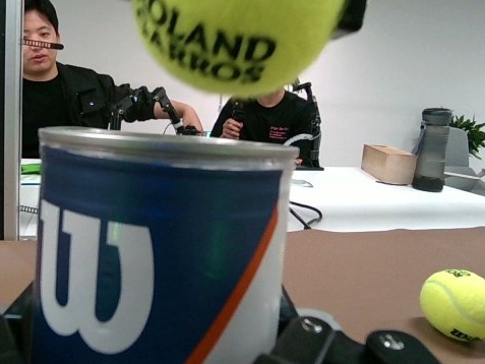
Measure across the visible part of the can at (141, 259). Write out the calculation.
Real span ≈ 6.4 cm
Edge pixels: (37, 255), (281, 266)
Apparent span = √((281 − 37)² + (266 − 255)²) = 244 px
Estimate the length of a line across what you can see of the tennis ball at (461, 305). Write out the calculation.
Real span ≈ 6.6 cm
Edge pixels: (442, 332), (482, 278)
Apparent span = √((482 − 442)² + (332 − 278)²) = 67 px
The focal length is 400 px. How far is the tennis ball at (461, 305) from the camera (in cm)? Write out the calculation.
Distance = focal length × real span ÷ apparent span = 400 × 6.6 ÷ 67 = 39.4 cm
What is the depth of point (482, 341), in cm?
39.1
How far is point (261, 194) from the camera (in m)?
0.096
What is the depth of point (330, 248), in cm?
60.9
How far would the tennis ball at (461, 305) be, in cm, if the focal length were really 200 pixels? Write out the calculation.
Distance = focal length × real span ÷ apparent span = 200 × 6.6 ÷ 67 = 19.7 cm
